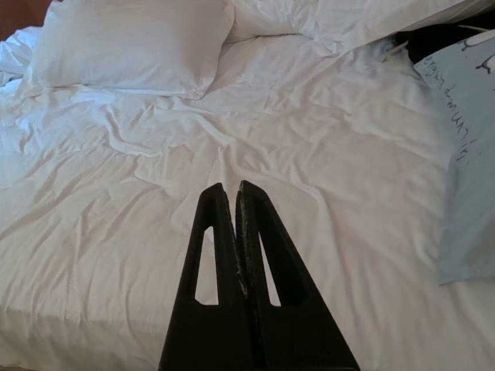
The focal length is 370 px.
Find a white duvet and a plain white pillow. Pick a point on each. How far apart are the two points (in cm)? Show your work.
White duvet: at (12, 242), depth ≈ 76.0 cm
Plain white pillow: at (266, 18), depth ≈ 113.0 cm
Difference in the image plane ≈ 87.9 cm
Depth difference = 113.0 - 76.0 = 37.0 cm
Total distance = sqrt(difference in the image plane^2 + depth difference^2) = sqrt(87.9^2 + 37.0^2) = 95.4 cm
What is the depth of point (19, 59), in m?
1.50
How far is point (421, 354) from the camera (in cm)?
43.3
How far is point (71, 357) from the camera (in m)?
0.68
